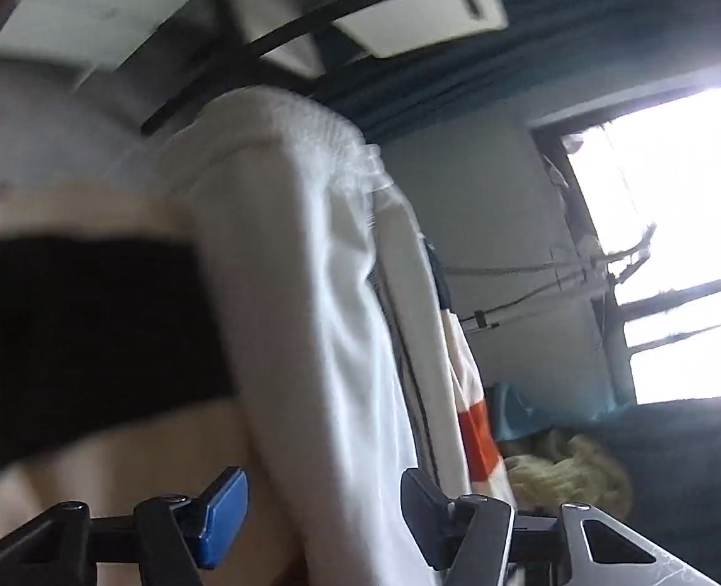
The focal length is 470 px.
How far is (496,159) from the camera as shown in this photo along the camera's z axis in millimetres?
1617

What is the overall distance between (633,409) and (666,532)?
0.540 meters

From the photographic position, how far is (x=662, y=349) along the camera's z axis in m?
1.527

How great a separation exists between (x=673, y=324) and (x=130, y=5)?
195.9 cm

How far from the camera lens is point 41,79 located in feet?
2.920

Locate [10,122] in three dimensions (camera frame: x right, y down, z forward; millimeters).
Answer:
(-767, -426, 797)

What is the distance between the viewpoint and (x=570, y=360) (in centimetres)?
156.0

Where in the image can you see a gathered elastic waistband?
[280, 124]

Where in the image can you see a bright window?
[713,230]

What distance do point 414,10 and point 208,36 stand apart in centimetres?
91.3

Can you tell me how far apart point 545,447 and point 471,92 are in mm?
1234

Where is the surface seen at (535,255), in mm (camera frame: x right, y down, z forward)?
(615, -145, 1583)

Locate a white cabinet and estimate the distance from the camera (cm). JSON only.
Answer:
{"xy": [423, 9], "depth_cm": 97.4}

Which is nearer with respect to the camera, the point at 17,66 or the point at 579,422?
the point at 17,66

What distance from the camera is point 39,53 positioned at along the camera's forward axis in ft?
2.572

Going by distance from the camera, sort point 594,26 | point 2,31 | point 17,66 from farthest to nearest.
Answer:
1. point 594,26
2. point 17,66
3. point 2,31

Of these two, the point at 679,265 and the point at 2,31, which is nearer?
the point at 2,31

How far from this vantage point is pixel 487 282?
154.7 cm

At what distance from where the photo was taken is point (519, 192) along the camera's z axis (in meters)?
1.592

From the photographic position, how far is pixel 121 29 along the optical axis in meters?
0.864
